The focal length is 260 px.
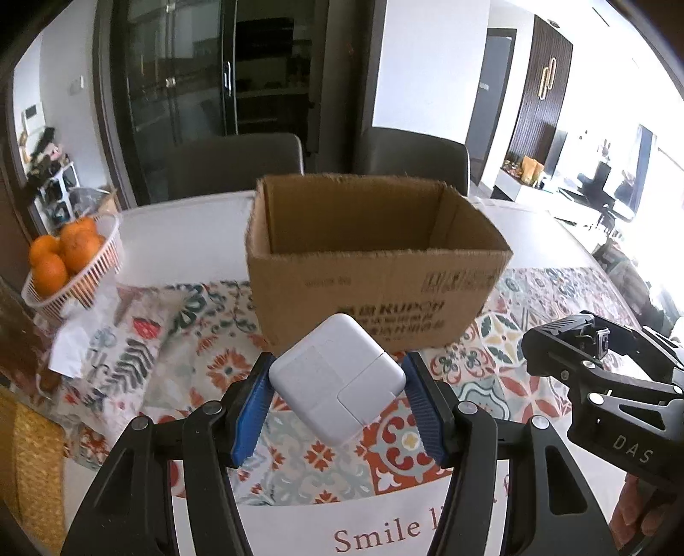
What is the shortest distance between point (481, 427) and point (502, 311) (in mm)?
364

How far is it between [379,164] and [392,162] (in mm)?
41

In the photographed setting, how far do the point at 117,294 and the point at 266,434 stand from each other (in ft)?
0.781

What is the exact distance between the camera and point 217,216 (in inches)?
18.68

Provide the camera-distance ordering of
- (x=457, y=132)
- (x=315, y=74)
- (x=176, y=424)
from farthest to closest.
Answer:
(x=457, y=132), (x=315, y=74), (x=176, y=424)

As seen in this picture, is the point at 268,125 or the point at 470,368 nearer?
the point at 470,368

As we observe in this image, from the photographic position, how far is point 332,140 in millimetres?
1408

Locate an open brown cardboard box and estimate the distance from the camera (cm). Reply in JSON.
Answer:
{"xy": [376, 274], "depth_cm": 19.3}

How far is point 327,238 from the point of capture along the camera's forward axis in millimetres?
331

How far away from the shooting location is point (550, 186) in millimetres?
1939

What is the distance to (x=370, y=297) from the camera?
0.212 meters

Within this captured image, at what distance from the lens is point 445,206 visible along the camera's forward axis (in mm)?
301

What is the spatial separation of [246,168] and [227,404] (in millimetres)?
612

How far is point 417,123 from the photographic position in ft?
3.859

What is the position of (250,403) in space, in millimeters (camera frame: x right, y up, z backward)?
(-29, -37, -78)

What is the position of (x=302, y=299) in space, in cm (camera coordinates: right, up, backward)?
(-2.8, -0.7, -20.0)

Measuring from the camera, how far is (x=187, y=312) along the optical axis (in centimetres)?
31.3

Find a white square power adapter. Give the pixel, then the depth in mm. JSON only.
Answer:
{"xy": [336, 379], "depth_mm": 95}

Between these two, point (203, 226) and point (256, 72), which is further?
point (256, 72)

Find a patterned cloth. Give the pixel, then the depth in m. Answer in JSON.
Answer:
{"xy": [128, 342], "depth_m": 0.213}
